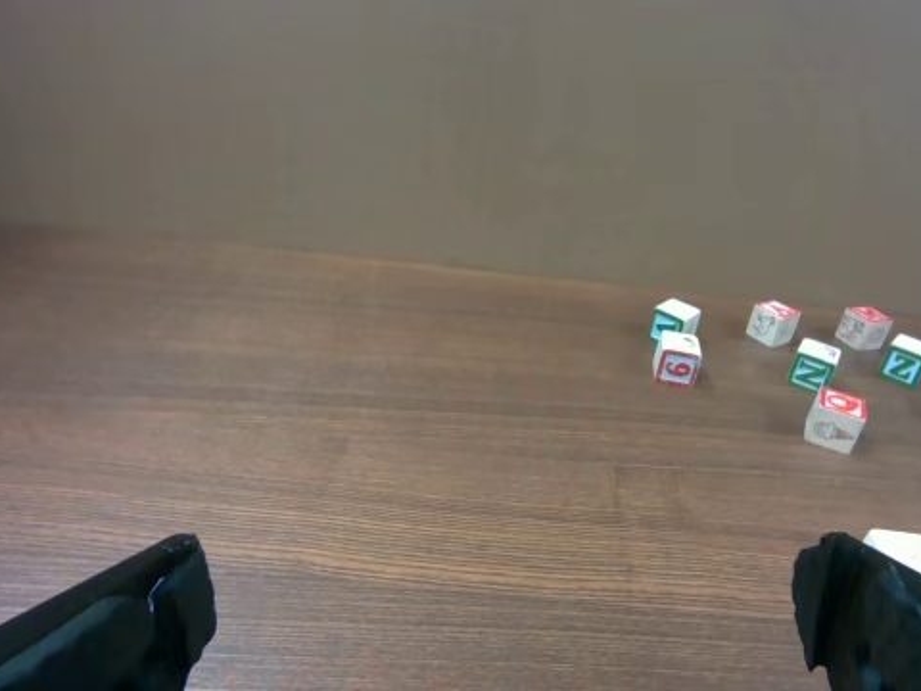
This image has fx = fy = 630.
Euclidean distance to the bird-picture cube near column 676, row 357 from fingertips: 15.5 in
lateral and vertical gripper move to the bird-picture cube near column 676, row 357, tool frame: right 4.7 in; down 5.6 in
